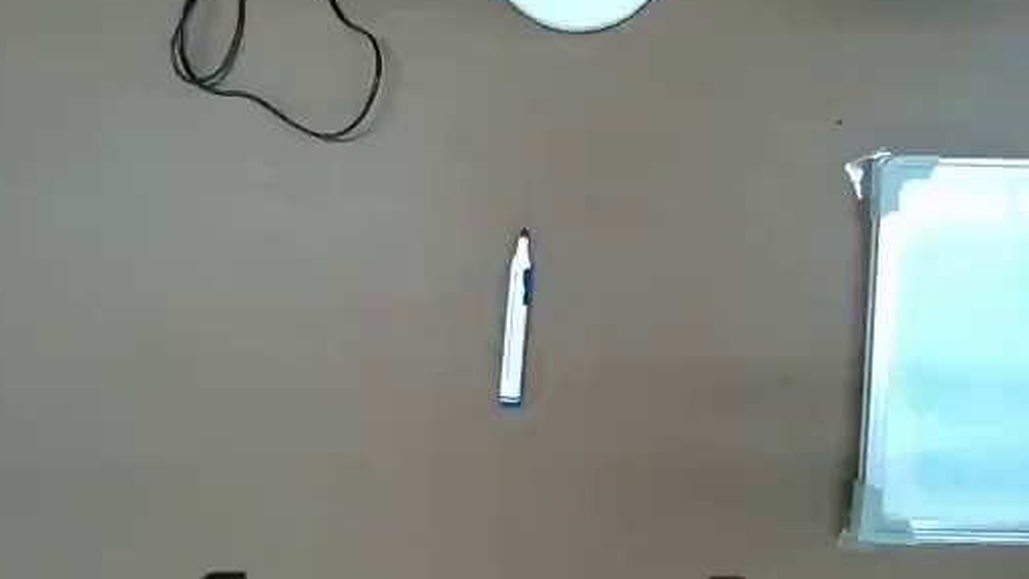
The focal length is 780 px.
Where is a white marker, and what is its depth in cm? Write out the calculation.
Location: (523, 272)
Endpoints: (509, 405), (523, 229)
Apparent size = √((523 − 509)² + (405 − 229)²) = 177 px
Real size ≈ 13.6 cm
Depth = focal length × real size / apparent size = 780 × 13.6 / 177 = 59.9 cm
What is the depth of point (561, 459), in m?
0.61
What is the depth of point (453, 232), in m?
0.61
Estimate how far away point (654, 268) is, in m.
0.60
